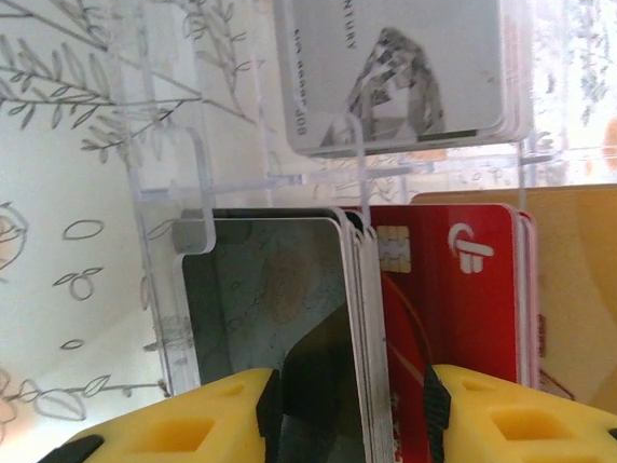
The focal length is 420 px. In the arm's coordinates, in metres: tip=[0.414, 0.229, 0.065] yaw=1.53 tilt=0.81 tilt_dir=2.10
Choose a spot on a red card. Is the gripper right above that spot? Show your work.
Red card: pixel (464, 280)
Spot straight below the gripper: (353, 385)
Offset right in the picture ~ 0.014 m
Offset up in the picture ~ 0.024 m
Picture right, in the arm's axes = (cos(yaw), sin(yaw)) = (cos(1.53), sin(1.53)) = (0.041, 0.999)
Picture up, in the arm's axes = (-sin(yaw), cos(yaw)) = (-0.999, 0.041)
Move = offset right * picture right + offset up * picture up = 0.014 * (0.041, 0.999) + 0.024 * (-0.999, 0.041) = (-0.023, 0.015) m
New position = tip + move = (0.414, 0.229) + (-0.023, 0.015) = (0.391, 0.244) m
Length of the move = sqrt((-0.023)**2 + 0.015**2) = 0.027 m
Lined up (within 0.02 m)? 0.027 >= 0.02, so no
